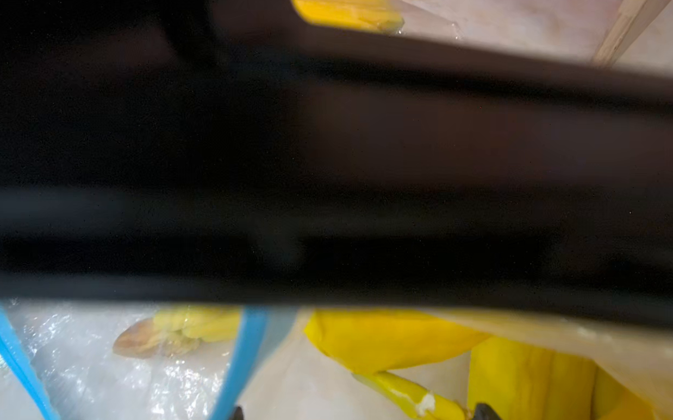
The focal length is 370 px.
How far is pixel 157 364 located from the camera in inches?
8.86

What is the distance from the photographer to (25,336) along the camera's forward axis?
9.42 inches

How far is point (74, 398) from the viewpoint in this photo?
0.22 meters

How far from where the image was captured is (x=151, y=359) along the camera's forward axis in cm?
22.7

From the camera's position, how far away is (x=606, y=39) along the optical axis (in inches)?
11.84

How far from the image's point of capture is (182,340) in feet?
0.76

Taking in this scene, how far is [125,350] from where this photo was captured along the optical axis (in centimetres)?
23.0

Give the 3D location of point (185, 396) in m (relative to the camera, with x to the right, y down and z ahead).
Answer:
(-0.088, 0.102, 0.215)

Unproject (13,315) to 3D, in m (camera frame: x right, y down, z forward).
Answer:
(-0.210, 0.064, 0.247)

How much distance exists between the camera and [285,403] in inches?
8.27

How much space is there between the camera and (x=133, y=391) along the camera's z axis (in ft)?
0.72

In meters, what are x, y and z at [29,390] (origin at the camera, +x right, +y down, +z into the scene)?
(-0.181, 0.100, 0.222)
